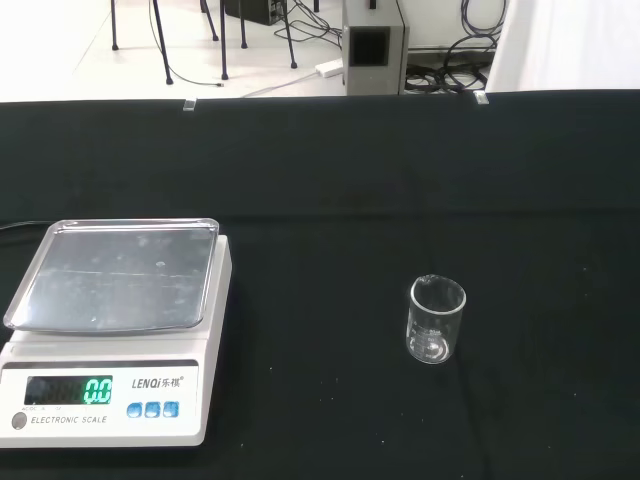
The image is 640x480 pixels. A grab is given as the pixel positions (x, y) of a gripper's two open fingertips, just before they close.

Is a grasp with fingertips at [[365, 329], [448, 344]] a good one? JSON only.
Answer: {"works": false, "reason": "slips"}

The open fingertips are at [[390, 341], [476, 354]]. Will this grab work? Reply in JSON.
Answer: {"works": false, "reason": "slips"}

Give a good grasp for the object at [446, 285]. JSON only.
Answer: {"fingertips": [[398, 305], [472, 320]]}

